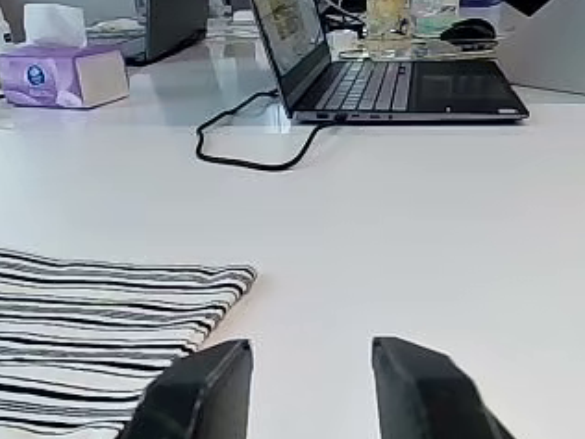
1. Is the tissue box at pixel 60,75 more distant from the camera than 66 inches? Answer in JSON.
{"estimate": false}
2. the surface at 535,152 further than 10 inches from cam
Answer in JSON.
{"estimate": true}
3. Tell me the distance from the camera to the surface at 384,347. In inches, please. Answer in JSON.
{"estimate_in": 3.5}
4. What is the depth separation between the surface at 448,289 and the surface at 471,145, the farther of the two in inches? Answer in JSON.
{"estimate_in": 9.0}
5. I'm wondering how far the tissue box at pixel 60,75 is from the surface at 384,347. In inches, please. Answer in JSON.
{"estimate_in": 28.6}
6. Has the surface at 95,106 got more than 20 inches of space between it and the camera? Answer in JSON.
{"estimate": true}
